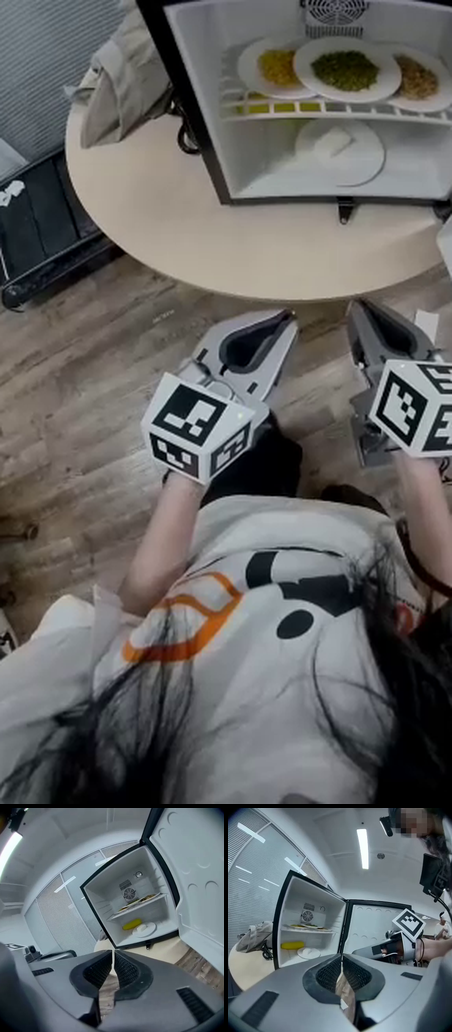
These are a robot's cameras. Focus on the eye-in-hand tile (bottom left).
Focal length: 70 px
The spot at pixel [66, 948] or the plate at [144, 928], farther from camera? spot at pixel [66, 948]
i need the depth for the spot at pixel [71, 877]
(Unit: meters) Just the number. 1.229
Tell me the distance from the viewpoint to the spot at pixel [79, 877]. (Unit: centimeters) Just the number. 123.7
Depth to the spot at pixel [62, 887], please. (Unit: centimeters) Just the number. 126.4
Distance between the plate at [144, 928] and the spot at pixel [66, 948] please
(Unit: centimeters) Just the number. 200.3
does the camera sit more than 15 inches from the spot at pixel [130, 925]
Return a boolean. true
